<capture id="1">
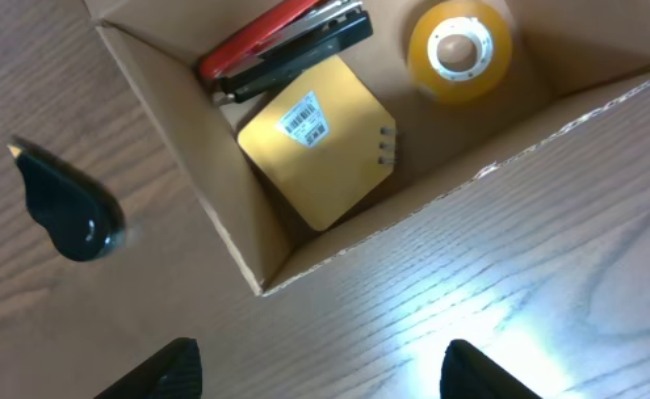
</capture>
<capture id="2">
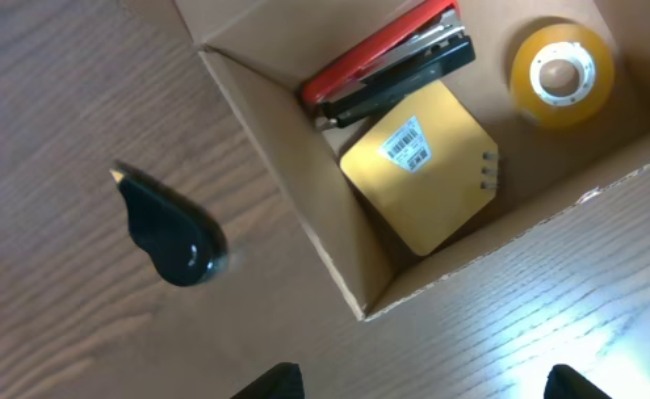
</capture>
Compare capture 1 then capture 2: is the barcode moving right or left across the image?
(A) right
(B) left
A

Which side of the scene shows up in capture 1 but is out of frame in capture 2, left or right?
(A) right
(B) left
A

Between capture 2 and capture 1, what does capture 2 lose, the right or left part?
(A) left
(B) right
B

